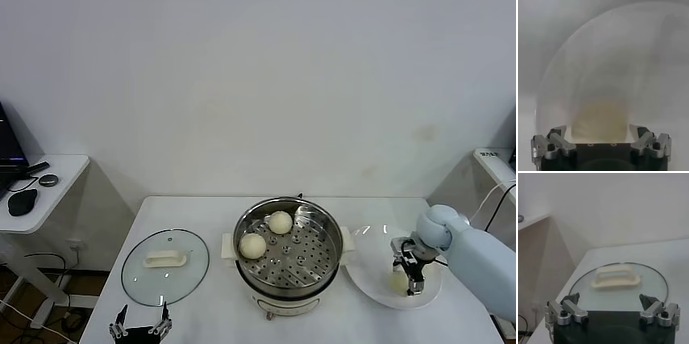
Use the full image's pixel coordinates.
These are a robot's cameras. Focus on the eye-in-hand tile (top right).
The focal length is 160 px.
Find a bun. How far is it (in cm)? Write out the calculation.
Position in the image: (600, 121)
Edge pixels: (573, 121), (627, 121)
Size in the image = 627 - 573 = 54 px
True size ~ 8.4 cm
Distance from the camera = focal length * true size / size in the image = 160 * 8.4 / 54 = 24.9 cm
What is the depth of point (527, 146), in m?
0.247
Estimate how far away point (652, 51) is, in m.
0.219
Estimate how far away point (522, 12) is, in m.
0.223
